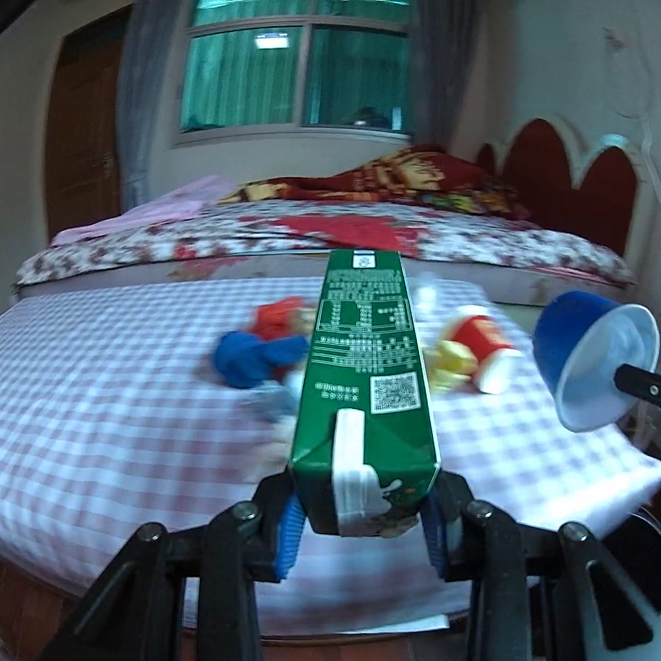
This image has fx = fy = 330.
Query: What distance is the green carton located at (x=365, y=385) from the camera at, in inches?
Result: About 4 inches
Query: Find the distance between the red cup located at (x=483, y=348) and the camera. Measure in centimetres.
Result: About 31 centimetres
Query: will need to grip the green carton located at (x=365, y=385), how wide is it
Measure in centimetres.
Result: About 4 centimetres
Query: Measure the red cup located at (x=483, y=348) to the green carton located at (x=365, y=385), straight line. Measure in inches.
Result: About 10 inches
